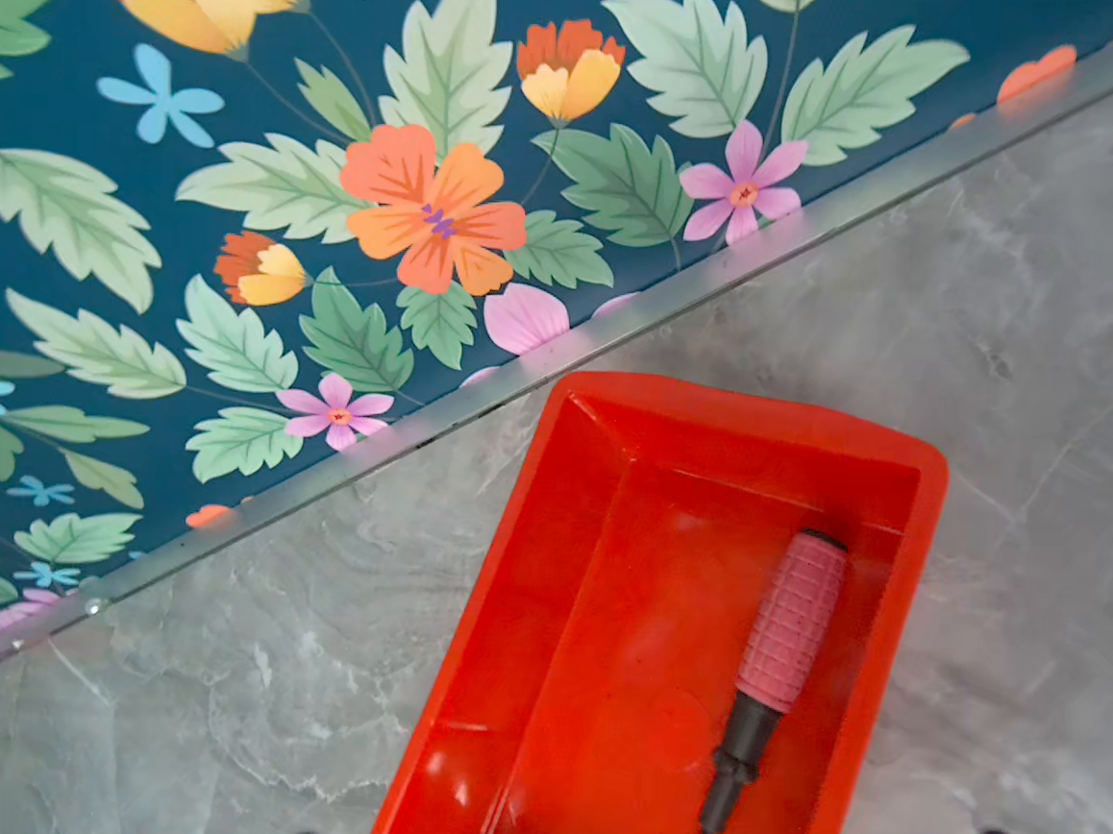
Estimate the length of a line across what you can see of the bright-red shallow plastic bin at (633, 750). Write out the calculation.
Real size ≈ 12.6 cm
Edge pixels: (433, 692), (845, 813)
Size in pixels = √((845 - 433)² + (813 - 692)²) = 429 px
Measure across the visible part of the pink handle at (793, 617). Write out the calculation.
Real size ≈ 5.5 cm
Edge pixels: (765, 704), (820, 537)
Size in pixels = √((820 - 765)² + (704 - 537)²) = 176 px
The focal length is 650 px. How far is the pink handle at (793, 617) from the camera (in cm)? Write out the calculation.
Depth = focal length × real size / size in pixels = 650 × 5.5 / 176 = 20.3 cm
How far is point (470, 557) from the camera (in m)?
0.31
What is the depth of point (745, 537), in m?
0.24
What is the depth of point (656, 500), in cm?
26.4
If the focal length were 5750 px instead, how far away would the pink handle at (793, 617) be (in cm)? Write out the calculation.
Depth = focal length × real size / size in pixels = 5750 × 5.5 / 176 = 179.7 cm
